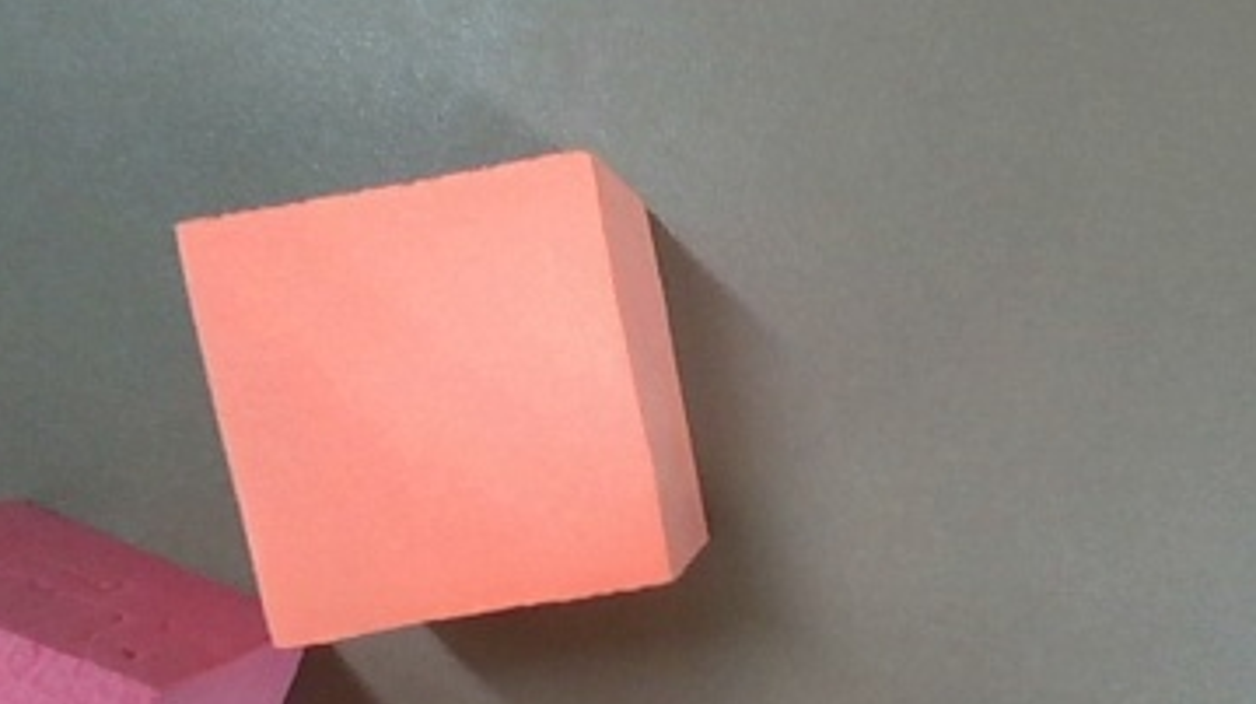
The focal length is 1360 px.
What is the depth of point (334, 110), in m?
0.246
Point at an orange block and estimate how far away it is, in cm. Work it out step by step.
Pixel: (446, 383)
Edge pixels: (406, 188), (484, 612)
Apparent size = √((484 − 406)² + (612 − 188)²) = 431 px
Physical size ≈ 6.0 cm
Distance = focal length × physical size ÷ apparent size = 1360 × 6.0 ÷ 431 = 18.9 cm
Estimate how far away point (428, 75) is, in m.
0.245
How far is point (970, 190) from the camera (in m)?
0.247
